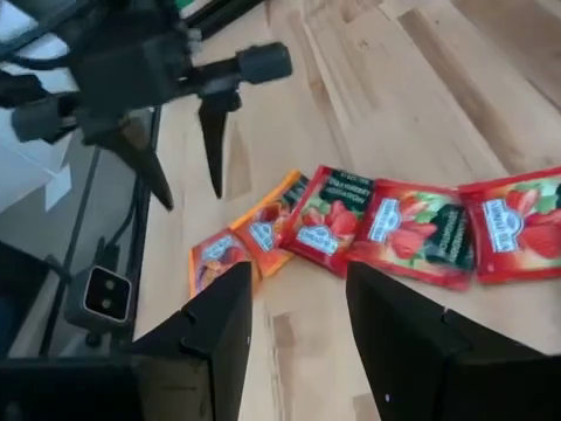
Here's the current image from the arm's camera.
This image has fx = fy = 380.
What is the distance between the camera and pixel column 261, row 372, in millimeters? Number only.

250

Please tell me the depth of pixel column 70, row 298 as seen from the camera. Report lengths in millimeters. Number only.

307

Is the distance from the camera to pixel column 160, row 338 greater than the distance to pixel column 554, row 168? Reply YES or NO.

NO.

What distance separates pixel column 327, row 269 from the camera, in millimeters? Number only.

266

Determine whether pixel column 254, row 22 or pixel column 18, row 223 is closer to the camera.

pixel column 254, row 22

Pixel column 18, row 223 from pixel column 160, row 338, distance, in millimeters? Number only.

3310

